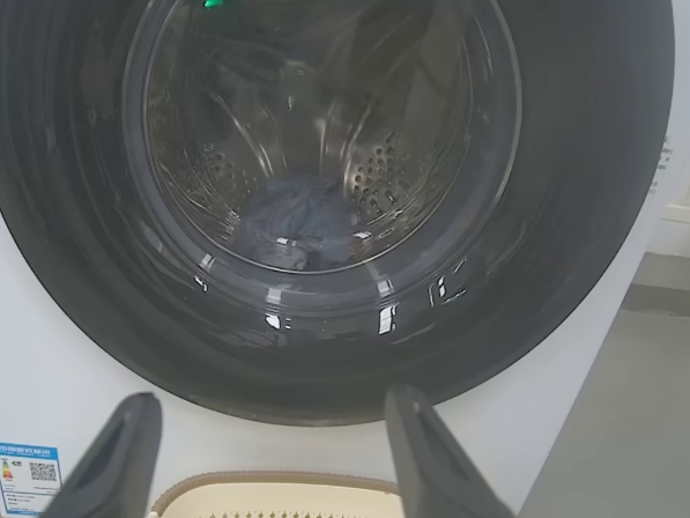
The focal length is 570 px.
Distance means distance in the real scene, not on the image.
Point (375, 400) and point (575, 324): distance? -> 19.2 centimeters
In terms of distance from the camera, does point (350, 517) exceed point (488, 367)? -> Yes
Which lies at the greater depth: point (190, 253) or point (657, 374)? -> Point (657, 374)
